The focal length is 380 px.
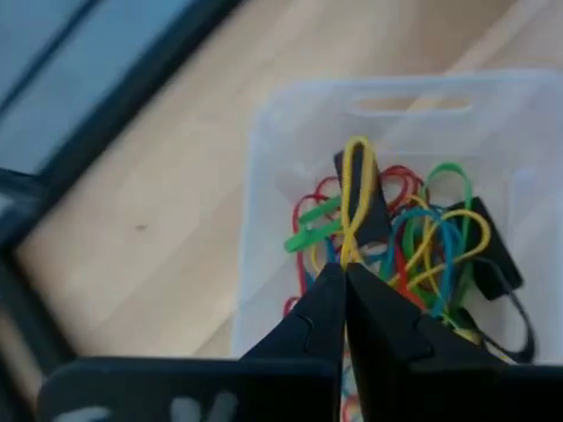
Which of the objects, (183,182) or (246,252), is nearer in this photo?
(246,252)

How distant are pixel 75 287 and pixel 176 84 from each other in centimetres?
17.0

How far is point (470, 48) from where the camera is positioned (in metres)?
0.23

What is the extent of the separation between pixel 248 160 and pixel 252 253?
6.4cm

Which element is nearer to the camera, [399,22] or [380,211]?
[380,211]

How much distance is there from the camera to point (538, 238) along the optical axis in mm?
205

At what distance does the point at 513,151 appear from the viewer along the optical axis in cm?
21.6

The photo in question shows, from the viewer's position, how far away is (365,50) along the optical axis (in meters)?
0.25

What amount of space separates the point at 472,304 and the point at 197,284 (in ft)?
0.57

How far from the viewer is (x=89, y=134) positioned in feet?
0.95

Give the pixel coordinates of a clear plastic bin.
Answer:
(551,130)

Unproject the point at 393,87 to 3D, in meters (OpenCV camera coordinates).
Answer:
(0.072, -0.079, 0.242)

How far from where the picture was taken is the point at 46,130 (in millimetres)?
312

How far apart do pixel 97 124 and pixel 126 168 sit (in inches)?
1.51

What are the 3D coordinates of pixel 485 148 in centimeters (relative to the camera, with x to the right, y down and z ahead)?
(12.1, -3.7, 22.0)

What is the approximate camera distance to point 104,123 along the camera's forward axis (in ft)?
0.95

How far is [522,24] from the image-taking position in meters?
0.22
